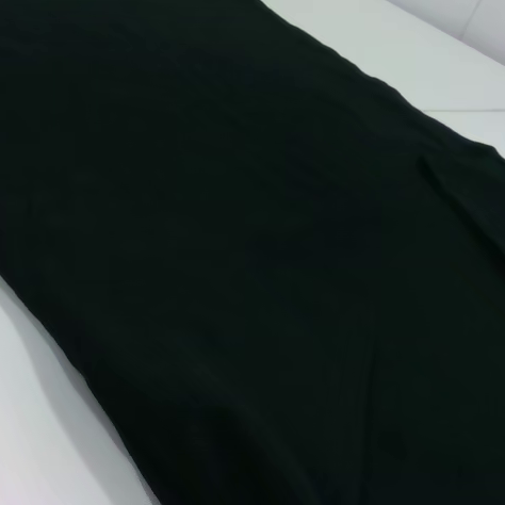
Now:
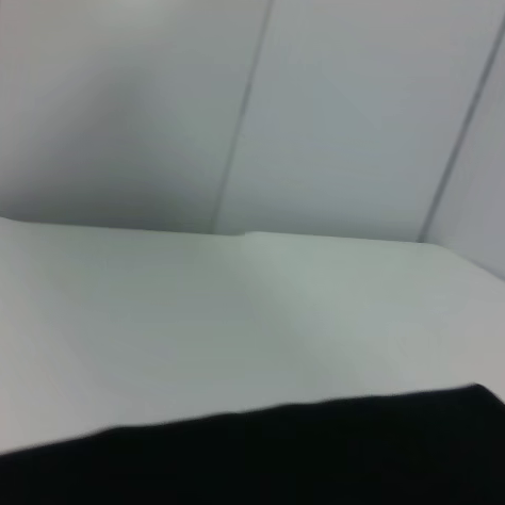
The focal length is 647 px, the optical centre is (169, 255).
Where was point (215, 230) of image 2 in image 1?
out of view
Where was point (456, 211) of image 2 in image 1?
out of view
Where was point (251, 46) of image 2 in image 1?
out of view
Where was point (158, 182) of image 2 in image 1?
out of view
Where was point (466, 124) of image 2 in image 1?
out of view
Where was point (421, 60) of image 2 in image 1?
out of view
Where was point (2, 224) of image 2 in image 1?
out of view
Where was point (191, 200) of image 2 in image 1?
out of view
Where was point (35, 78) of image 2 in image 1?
out of view
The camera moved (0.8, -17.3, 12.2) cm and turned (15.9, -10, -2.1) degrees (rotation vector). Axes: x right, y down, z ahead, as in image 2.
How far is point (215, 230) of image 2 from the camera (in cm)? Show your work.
In image 1: out of view, so can't triangulate
Depth by eye ≈ 93.2 cm
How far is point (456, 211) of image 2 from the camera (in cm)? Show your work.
In image 1: out of view, so can't triangulate
Depth by eye ≈ 105.7 cm
